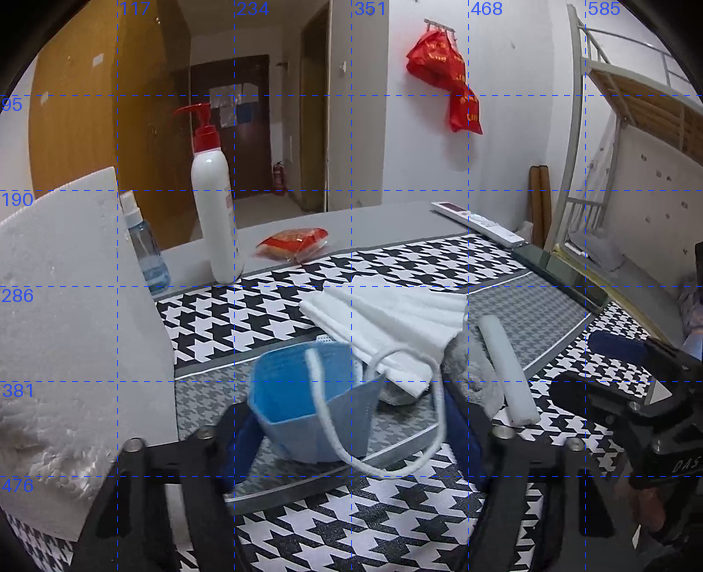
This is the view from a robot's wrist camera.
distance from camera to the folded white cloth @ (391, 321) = 180 millimeters
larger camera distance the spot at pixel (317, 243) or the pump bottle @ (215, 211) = the spot at pixel (317, 243)
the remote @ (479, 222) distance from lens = 404 millimeters
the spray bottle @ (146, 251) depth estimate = 241 millimeters
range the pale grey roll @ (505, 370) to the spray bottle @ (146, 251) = 376 millimeters
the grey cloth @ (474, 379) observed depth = 146 millimeters
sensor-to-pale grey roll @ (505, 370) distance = 176 millimeters
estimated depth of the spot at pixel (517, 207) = 1761 millimeters
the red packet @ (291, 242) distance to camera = 309 millimeters
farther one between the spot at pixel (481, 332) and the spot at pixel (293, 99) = the spot at pixel (293, 99)
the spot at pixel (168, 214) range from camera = 1568 millimeters
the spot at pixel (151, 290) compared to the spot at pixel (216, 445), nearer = the spot at pixel (216, 445)
